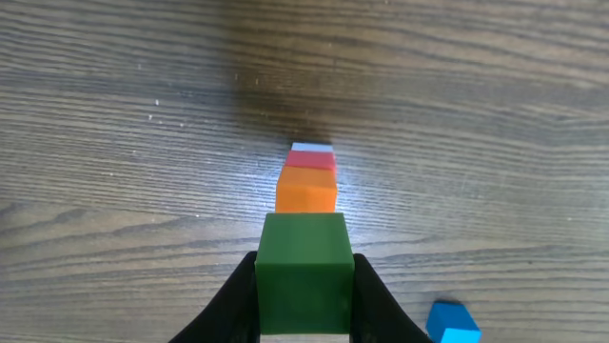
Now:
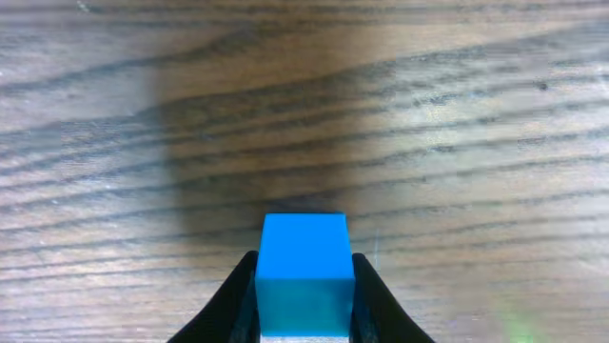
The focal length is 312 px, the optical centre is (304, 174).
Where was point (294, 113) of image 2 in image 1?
[443, 262]
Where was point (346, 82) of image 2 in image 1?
[464, 254]
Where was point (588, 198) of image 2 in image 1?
[549, 303]
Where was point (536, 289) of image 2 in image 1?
out of view
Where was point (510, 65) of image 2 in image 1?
[519, 254]
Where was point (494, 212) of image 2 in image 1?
[512, 305]
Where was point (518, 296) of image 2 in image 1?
out of view
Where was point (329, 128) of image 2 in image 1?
[454, 268]
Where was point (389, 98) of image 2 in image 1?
[477, 260]
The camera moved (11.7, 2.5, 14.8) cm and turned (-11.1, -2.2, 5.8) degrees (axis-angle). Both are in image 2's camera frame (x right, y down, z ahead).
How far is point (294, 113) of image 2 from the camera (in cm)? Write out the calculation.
Same point in image 1: (443, 262)
Lens distortion: small
Corrected for the turn = (443, 262) rotated by (11.1, 2.2, -5.8) degrees = (458, 186)
Shift in x = 458 - 294 = 164 px
Pixels from centre = 458 - 304 = 154 px
Depth = (focal length · move right - pixels from centre · move ahead) / shift = (312 · 11.7 - 154 · 14.8) / 164 = (3650.4 - 2279.2) / 164 = 1371.2 / 164 = 8.4 cm
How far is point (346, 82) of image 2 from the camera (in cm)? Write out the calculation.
Same point in image 1: (464, 254)
Lens distortion: small
Corrected for the turn = (464, 254) rotated by (11.1, 2.2, -5.8) degrees = (479, 176)
Shift in x = 479 - 346 = 133 px
Pixels from centre = 479 - 304 = 175 px
Depth = (focal length · move right - pixels from centre · move ahead) / shift = (312 · 11.7 - 175 · 14.8) / 133 = (3650.4 - 2590) / 133 = 1060.4 / 133 = 8.0 cm
